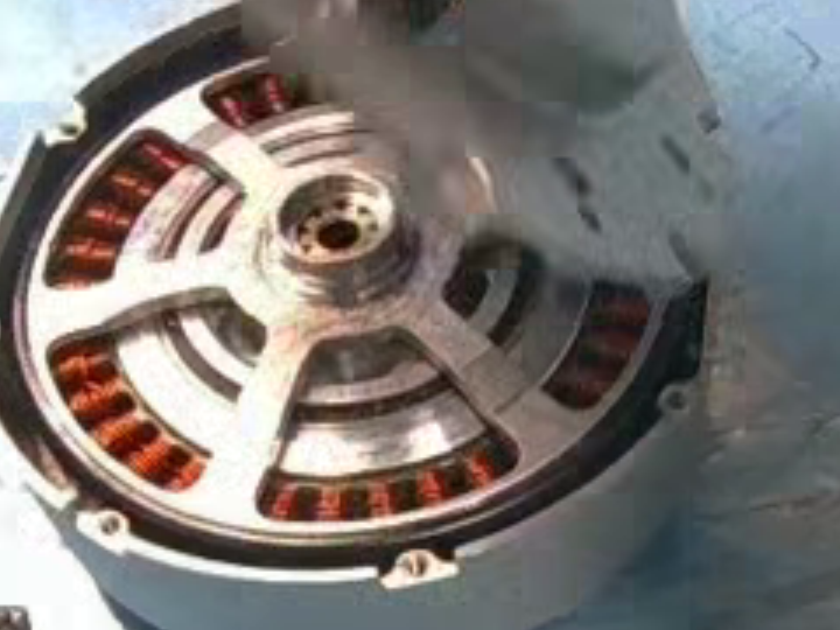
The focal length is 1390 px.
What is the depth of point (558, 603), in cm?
16.5
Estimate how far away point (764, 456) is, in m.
0.179
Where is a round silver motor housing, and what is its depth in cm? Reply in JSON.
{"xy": [334, 439], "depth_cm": 16.1}
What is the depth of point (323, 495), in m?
0.158
